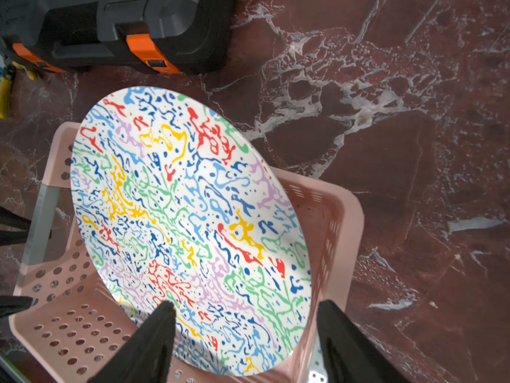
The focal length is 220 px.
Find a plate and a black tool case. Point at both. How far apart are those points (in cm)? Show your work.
Plate: pixel (190, 228), depth: about 17.8 cm
Black tool case: pixel (75, 33), depth: about 30.3 cm
Difference across the image: about 30.4 cm
Depth difference = 30.3 - 17.8 = 12.5 cm
Straight-line distance = sqrt(difference across the image^2 + depth difference^2) = sqrt(30.4^2 + 12.5^2) = 32.9 cm
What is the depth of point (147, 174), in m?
0.18
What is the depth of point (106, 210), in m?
0.22
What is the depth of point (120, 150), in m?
0.18
